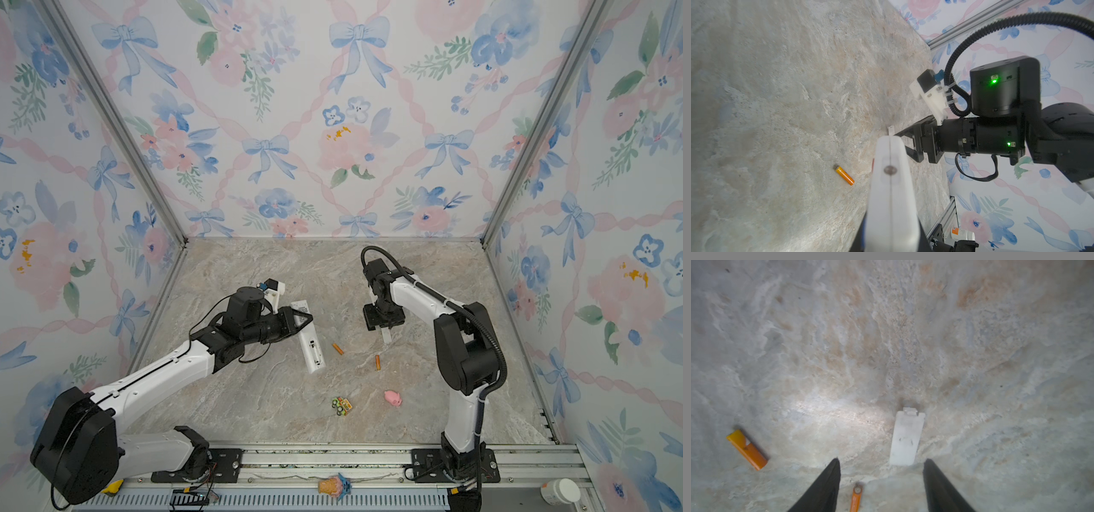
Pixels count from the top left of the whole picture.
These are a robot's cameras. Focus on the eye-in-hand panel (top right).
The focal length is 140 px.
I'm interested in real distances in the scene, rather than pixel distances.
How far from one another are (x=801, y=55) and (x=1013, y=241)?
89.0 cm

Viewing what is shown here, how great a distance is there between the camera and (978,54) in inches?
24.51

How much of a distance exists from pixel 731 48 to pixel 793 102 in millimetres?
80

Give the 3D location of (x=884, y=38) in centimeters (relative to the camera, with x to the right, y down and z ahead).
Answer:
(-1.3, -24.5, 40.9)

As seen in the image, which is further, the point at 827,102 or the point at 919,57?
the point at 919,57

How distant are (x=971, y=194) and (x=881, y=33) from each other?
0.714m

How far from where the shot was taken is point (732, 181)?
6.03 inches

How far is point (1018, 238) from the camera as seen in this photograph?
54.7 cm

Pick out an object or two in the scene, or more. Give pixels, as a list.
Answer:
- black ribbed cable hose [1031,18]

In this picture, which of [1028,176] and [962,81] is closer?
[1028,176]

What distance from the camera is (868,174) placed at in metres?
0.300

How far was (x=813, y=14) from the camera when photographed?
0.249 meters

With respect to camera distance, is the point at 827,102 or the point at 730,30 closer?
the point at 730,30

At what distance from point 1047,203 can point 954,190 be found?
0.310m

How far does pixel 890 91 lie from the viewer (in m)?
0.398

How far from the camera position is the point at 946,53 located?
2.313ft

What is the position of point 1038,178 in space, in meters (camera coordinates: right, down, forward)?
(0.539, 0.164, 0.507)

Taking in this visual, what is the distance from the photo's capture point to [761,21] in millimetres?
190
